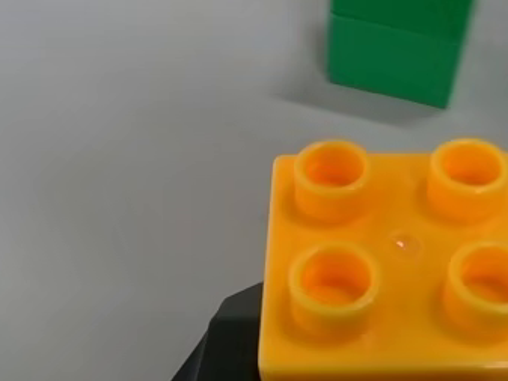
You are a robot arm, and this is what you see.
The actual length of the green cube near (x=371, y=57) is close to 3.0 cm.
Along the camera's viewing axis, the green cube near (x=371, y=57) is 13.8 cm out.
